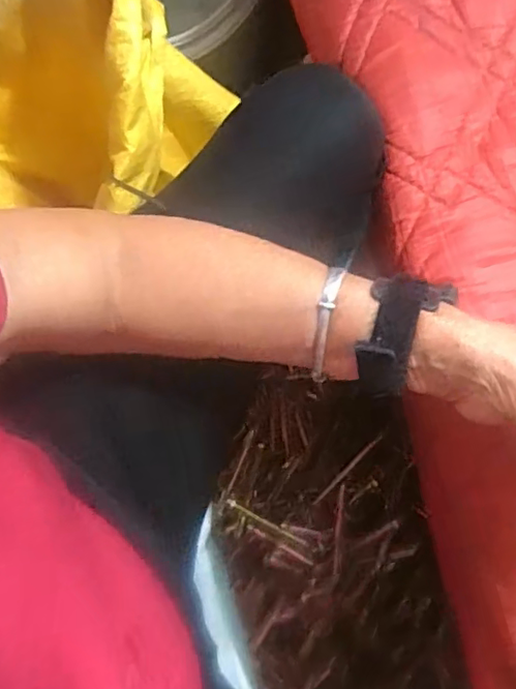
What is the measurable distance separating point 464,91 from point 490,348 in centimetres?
22.1

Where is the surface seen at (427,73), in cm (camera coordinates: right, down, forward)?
(12.1, -19.3, 41.1)

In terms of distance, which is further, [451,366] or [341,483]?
[341,483]

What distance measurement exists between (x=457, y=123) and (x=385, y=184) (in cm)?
6.8

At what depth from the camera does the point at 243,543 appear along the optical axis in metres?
0.747

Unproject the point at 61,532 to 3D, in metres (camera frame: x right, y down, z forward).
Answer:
(-0.095, 0.091, 0.325)

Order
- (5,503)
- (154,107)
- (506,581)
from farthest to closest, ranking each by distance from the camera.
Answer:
(154,107) → (506,581) → (5,503)

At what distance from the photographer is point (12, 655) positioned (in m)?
0.271

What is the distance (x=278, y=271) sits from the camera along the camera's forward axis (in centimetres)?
33.0

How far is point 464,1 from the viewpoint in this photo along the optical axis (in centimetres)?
41.2

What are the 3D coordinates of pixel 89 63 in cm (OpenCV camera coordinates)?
(-14.4, -24.5, 53.2)

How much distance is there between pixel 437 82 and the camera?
1.348 ft

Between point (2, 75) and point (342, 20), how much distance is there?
32.7 centimetres

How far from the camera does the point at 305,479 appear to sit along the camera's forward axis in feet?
2.324

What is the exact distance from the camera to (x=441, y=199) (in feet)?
1.332

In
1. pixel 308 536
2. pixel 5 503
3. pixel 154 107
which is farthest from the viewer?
pixel 308 536

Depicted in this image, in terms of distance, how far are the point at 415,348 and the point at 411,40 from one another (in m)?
0.246

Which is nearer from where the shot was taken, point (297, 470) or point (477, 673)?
point (477, 673)

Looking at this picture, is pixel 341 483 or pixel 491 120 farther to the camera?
pixel 341 483

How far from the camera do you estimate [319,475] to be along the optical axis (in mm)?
706

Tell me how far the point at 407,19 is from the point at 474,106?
80 mm

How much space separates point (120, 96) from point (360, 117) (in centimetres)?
17.9

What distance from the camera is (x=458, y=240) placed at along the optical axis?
39.7cm
